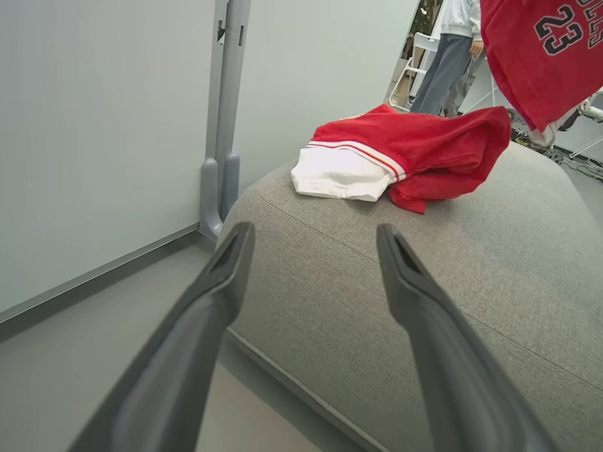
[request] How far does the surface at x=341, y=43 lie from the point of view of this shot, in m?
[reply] 0.859
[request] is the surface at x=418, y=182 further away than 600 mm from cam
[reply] no
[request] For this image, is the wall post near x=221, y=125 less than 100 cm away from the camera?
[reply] yes
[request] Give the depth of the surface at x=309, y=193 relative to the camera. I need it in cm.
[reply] 38.4
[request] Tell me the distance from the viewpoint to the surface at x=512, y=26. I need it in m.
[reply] 0.260
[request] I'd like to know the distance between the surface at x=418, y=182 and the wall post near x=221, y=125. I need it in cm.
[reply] 44.5
